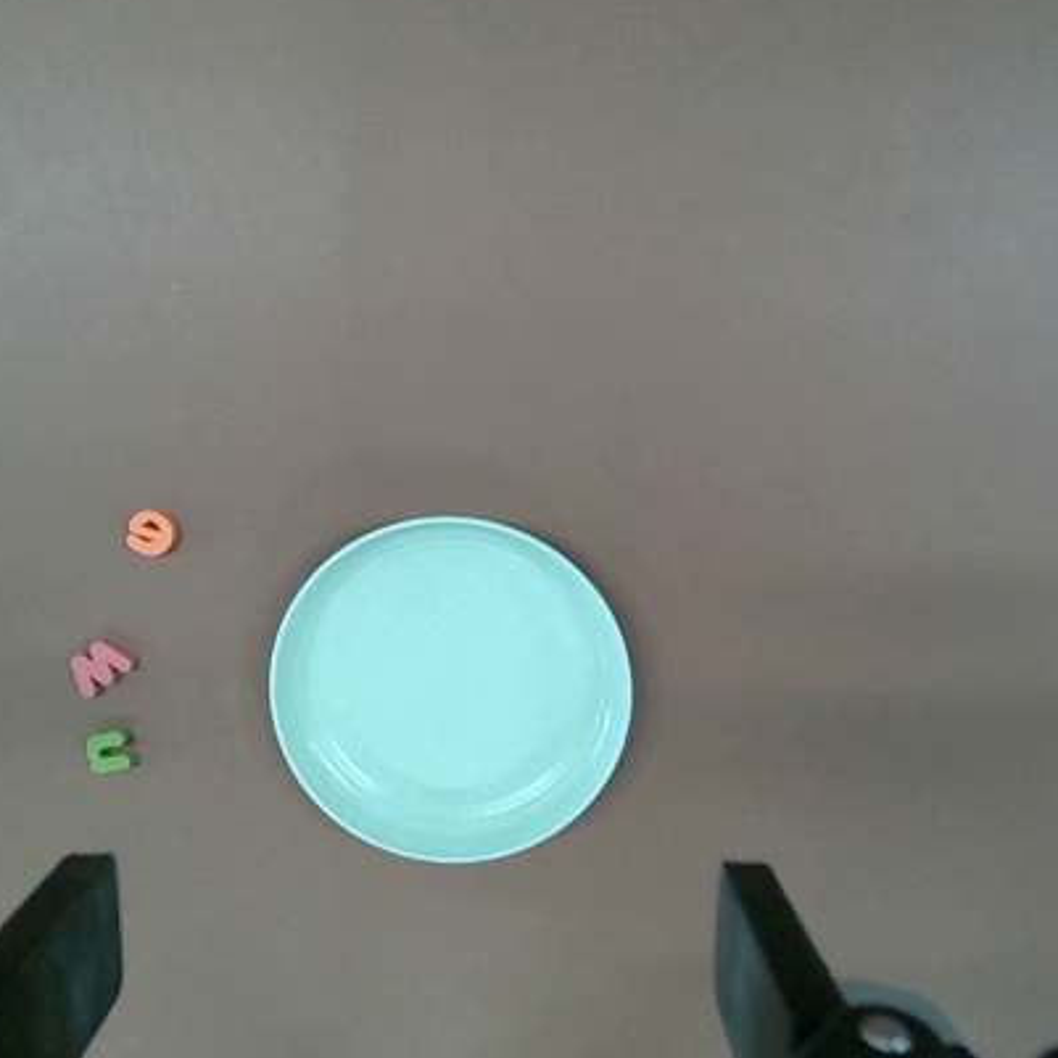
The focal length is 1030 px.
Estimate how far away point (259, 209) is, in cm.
54.0
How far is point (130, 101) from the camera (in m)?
0.533
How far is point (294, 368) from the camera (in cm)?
55.3
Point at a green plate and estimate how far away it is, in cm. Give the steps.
Position in the image: (449, 689)
Endpoints: (270, 691), (634, 691)
Size in pixels = 634 - 270 = 364 px
Physical size ≈ 19.9 cm
Depth = focal length · physical size / size in pixels = 1030 · 19.9 / 364 = 56.3 cm
